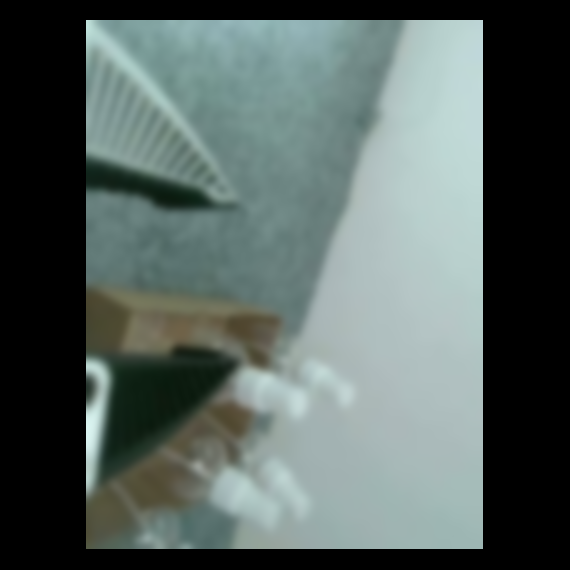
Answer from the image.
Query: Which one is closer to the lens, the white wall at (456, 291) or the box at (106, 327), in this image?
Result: That's the box.
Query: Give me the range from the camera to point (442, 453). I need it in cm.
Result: Roughly 47 cm.
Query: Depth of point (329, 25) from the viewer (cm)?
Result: I'd estimate 42 cm.
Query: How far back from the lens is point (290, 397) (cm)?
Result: About 27 cm.
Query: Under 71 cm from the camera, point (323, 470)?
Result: Yes.
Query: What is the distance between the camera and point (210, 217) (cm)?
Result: Its depth is about 38 cm.
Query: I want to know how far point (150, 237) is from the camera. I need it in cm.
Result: Depth: 35 cm.
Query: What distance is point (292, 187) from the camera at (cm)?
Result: Depth: 45 cm.
